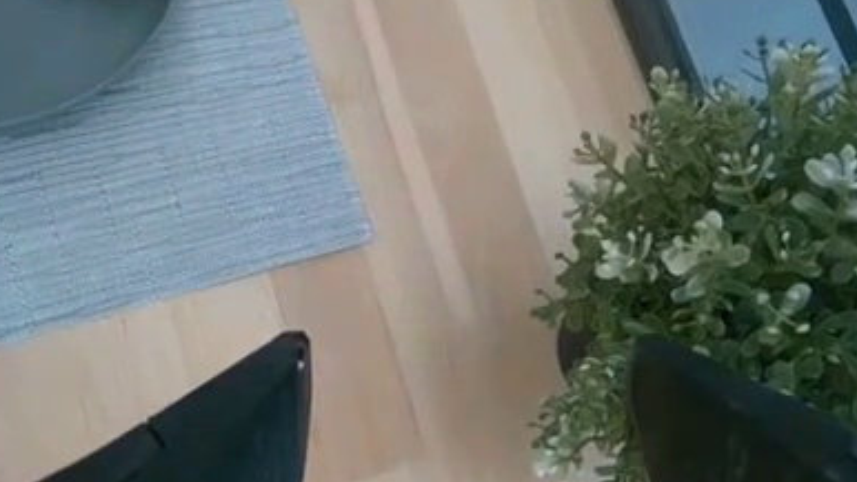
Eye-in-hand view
Query: how far is the potted plant @ (840, 285) away from the gripper tips
(Unit: cm) Round it. Don't use digits.
Result: Fourteen centimetres
